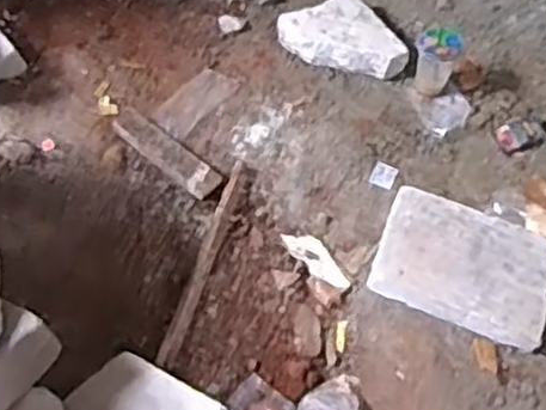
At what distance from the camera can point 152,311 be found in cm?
143.9

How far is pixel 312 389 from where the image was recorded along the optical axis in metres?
1.473

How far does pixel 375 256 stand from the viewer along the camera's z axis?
1541 millimetres

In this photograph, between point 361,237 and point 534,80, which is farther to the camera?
point 534,80

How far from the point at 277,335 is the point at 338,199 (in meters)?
0.299

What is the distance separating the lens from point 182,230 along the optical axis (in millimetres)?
1549

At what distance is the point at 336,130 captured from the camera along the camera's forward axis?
170.6 centimetres

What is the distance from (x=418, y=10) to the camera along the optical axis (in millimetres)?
1858

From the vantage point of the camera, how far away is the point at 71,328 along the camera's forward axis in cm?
140.5

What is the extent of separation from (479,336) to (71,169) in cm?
79.7

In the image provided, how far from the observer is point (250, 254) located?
5.152 ft

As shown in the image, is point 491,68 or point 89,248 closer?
point 89,248

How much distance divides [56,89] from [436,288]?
0.834m

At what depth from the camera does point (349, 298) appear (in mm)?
1547

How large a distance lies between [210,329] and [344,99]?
0.581 m

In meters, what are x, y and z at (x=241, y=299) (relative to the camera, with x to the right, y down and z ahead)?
(-0.061, 0.168, 1.528)

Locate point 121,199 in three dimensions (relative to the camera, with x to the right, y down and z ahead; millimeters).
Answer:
(-294, -13, 1565)

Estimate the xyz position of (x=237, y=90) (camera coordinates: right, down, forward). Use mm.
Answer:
(-79, -248, 1740)

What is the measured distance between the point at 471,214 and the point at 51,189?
0.770 meters

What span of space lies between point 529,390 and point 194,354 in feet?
1.873
